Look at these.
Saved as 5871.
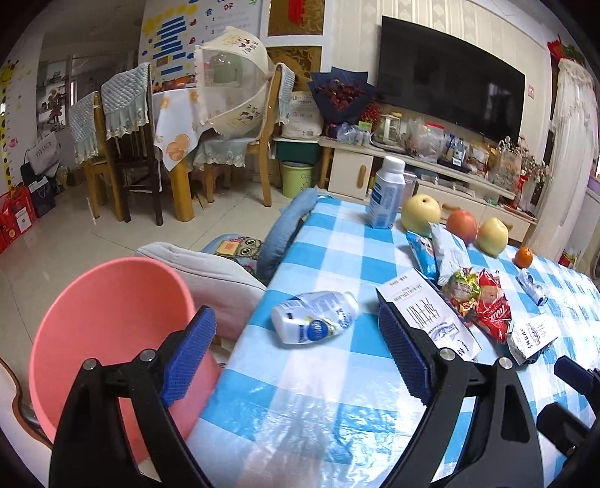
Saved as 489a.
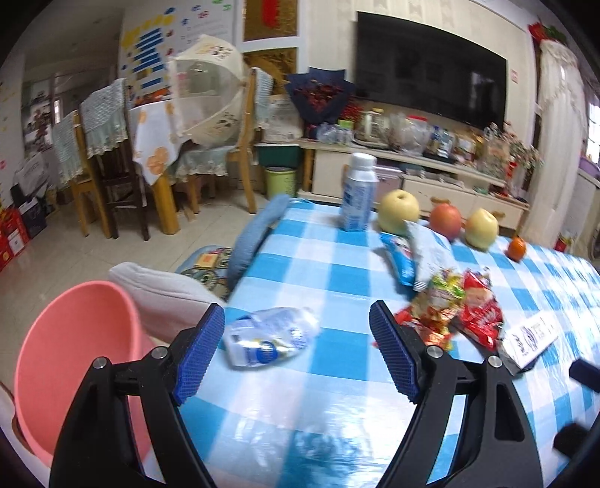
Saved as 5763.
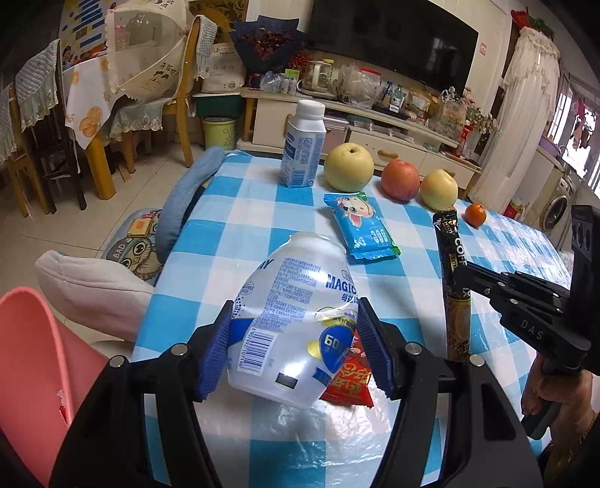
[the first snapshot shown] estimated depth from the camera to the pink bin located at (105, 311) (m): 0.206
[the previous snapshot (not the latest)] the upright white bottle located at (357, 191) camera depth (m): 0.361
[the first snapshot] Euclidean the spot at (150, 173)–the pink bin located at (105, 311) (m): 1.152
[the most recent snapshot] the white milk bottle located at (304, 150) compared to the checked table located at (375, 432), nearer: checked table
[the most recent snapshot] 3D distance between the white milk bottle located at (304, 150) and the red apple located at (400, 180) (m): 0.173
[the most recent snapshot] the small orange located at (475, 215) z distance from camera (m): 0.371
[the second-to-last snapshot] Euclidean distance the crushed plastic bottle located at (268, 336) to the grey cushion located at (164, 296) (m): 0.158
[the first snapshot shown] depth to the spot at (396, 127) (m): 1.275
